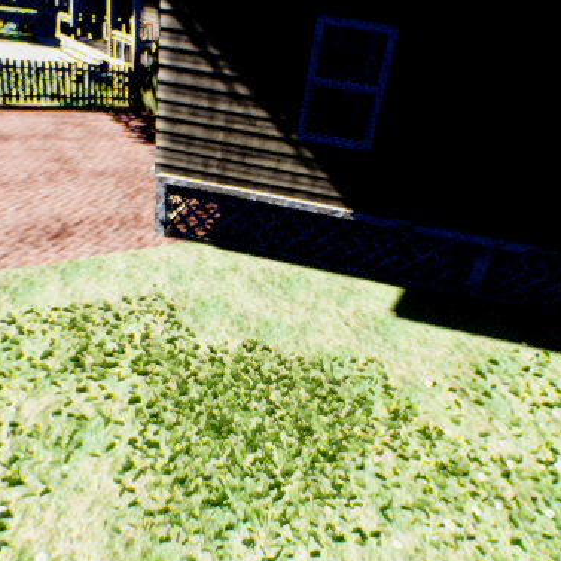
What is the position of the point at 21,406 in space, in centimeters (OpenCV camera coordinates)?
(-238, 115, 431)

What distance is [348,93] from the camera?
15.6m

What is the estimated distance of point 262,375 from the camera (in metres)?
5.22

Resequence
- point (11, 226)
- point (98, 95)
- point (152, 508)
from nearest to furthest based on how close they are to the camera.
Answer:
1. point (152, 508)
2. point (11, 226)
3. point (98, 95)

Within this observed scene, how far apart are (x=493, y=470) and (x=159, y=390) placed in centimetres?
327

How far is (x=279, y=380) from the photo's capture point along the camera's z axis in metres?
5.14

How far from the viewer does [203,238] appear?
773cm

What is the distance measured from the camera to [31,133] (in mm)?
11505

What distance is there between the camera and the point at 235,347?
18.4 ft

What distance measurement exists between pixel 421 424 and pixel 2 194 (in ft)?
25.3

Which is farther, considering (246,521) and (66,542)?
(246,521)

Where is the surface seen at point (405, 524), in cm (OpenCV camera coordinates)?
(100, 196, 403)

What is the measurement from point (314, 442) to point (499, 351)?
3248 millimetres

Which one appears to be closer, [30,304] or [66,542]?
[66,542]

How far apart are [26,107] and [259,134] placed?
1047 centimetres

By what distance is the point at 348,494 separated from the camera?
417 centimetres

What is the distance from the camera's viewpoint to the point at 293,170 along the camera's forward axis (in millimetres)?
6911

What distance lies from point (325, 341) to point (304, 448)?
5.67 ft

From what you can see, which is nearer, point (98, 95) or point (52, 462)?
point (52, 462)

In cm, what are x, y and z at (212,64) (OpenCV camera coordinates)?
(-96, -298, 636)

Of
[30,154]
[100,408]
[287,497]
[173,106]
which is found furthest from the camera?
[30,154]

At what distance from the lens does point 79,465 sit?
3934 mm

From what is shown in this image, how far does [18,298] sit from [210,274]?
2535 millimetres
